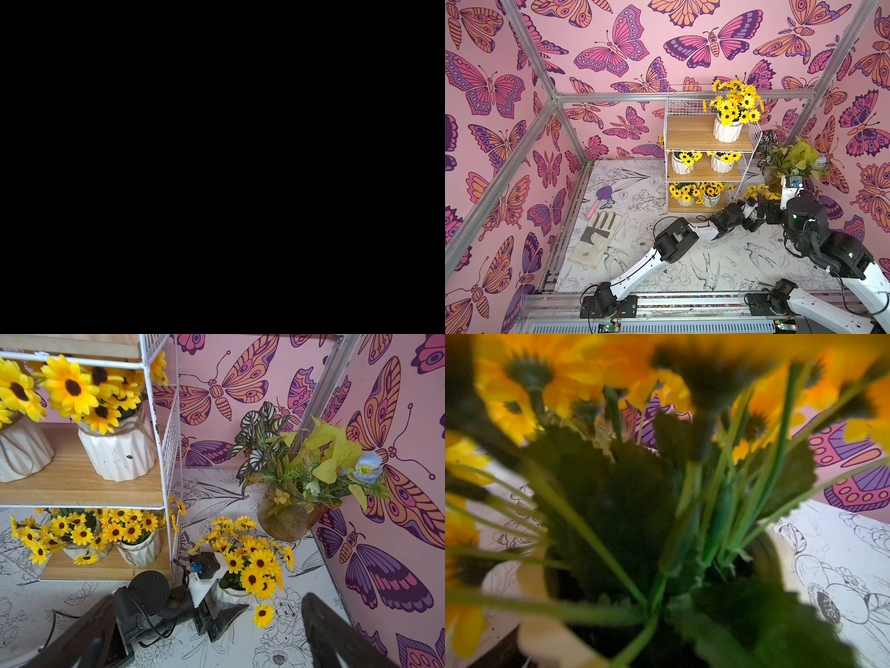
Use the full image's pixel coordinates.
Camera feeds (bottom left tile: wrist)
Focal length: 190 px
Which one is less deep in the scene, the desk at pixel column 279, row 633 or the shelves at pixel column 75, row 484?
the shelves
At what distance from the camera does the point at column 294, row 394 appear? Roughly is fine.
57 cm
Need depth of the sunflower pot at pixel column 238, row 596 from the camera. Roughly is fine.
35 cm
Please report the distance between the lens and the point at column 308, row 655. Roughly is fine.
38 cm
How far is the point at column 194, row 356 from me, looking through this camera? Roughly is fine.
47 cm
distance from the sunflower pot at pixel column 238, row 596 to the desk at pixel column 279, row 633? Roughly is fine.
13 cm
